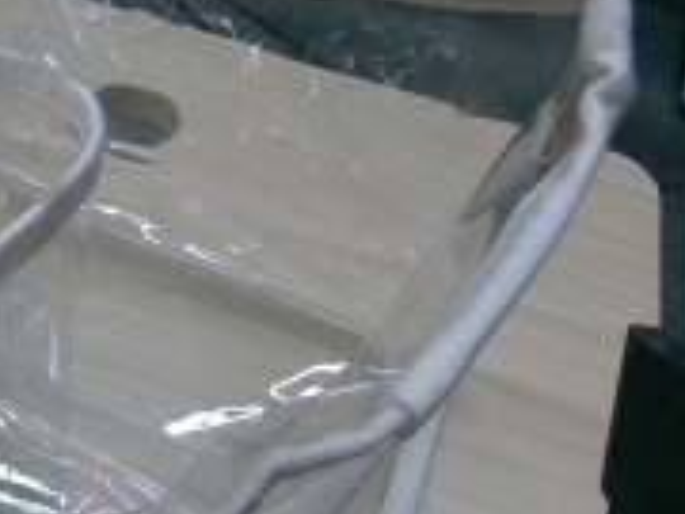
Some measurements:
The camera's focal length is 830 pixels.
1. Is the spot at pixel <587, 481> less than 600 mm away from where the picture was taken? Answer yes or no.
Yes
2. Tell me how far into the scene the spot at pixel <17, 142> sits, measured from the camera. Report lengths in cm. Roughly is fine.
That's 36 cm.
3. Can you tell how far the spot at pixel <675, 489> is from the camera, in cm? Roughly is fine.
About 9 cm from the camera.
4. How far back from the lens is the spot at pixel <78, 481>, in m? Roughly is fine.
Its depth is about 0.26 m.
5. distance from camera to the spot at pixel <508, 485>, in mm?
303 mm.
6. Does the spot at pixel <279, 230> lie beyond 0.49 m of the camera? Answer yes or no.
No
